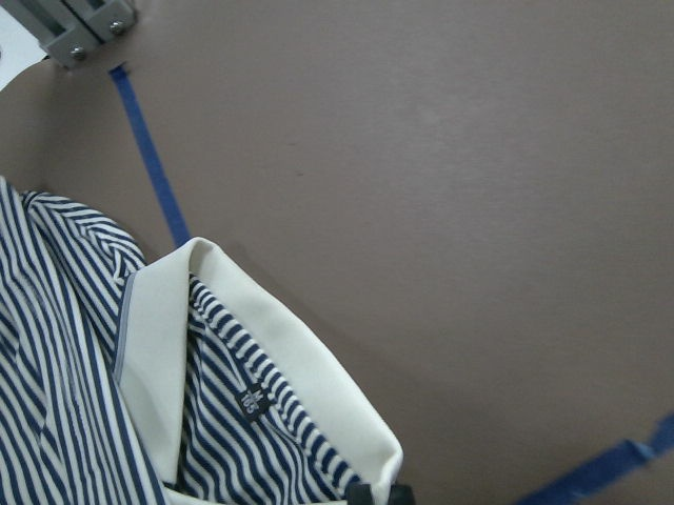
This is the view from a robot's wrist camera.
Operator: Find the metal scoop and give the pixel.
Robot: I don't see a metal scoop.
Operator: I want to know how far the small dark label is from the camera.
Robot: 20.3 centimeters
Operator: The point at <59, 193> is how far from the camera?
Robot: 31.3 centimeters
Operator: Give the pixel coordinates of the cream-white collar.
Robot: <317, 363>
